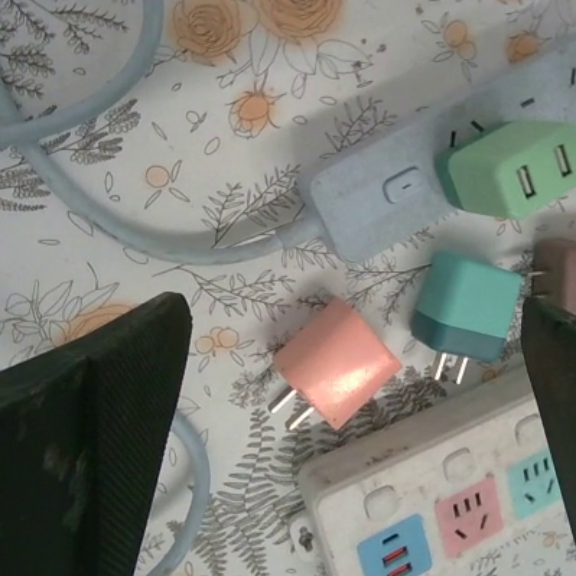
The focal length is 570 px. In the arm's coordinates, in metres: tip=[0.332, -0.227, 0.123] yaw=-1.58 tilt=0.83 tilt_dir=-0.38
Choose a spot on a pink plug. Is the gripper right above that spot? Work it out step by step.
Pink plug: pixel (335, 363)
Spot straight below the gripper: (265, 251)
Gap right in the picture ≈ 0.024 m
Gap up in the picture ≈ -0.047 m
Picture right, in the arm's axes = (cos(yaw), sin(yaw)) = (cos(-1.58), sin(-1.58)) = (-0.009, -1.000)
Picture up, in the arm's axes = (-sin(yaw), cos(yaw)) = (1.000, -0.009)
Move = gap right × picture right + gap up × picture up = 0.024 × (-0.009, -1.000) + (-0.047) × (1.000, -0.009) = (-0.047, -0.024) m
Target = tip + move = (0.332, -0.227) + (-0.047, -0.024) = (0.285, -0.251) m
Distance to move = √((-0.047)² + (-0.024)²) = 0.053 m
Lined up (within 0.02 m)? 0.053 ≥ 0.02, so no
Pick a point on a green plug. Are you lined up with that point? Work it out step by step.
Green plug: pixel (521, 165)
Spot straight below the gripper: (265, 251)
Gap right in the picture ≈ 0.080 m
Gap up in the picture ≈ 0.038 m
Picture right, in the arm's axes = (cos(yaw), sin(yaw)) = (cos(-1.58), sin(-1.58)) = (-0.009, -1.000)
Picture up, in the arm's axes = (-sin(yaw), cos(yaw)) = (1.000, -0.009)
Move = gap right × picture right + gap up × picture up = 0.080 × (-0.009, -1.000) + 0.038 × (1.000, -0.009) = (0.037, -0.080) m
Target = tip + move = (0.332, -0.227) + (0.037, -0.080) = (0.369, -0.307) m
Distance to move = √(0.037² + (-0.080)²) = 0.088 m
Lined up (within 0.02 m)? 0.088 ≥ 0.02, so no
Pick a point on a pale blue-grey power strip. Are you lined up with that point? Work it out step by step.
Pale blue-grey power strip: pixel (377, 194)
Spot straight below the gripper: (265, 251)
Gap right in the picture ≈ 0.042 m
Gap up in the picture ≈ 0.026 m
Picture right, in the arm's axes = (cos(yaw), sin(yaw)) = (cos(-1.58), sin(-1.58)) = (-0.009, -1.000)
Picture up, in the arm's axes = (-sin(yaw), cos(yaw)) = (1.000, -0.009)
Move = gap right × picture right + gap up × picture up = 0.042 × (-0.009, -1.000) + 0.026 × (1.000, -0.009) = (0.026, -0.042) m
Target = tip + move = (0.332, -0.227) + (0.026, -0.042) = (0.358, -0.269) m
Distance to move = √(0.026² + (-0.042)²) = 0.049 m
Lined up (within 0.02 m)? 0.049 ≥ 0.02, so no
